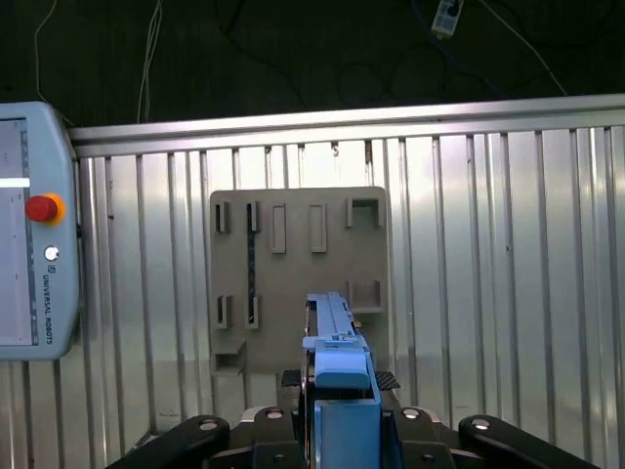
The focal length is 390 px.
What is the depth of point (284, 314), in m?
0.460
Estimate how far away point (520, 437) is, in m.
0.102
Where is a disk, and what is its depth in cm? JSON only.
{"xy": [252, 264], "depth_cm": 45.5}
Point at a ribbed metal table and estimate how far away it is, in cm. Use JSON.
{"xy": [488, 275], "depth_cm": 45.6}
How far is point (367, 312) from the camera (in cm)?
41.5
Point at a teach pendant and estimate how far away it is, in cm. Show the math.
Location: (29, 235)
Edges: (40, 103), (40, 360)
Span in pixels = 360 - 103 = 257 px
True span ≈ 29.4 cm
Depth = focal length · true span / span in pixels = 390 · 29.4 / 257 = 44.6 cm
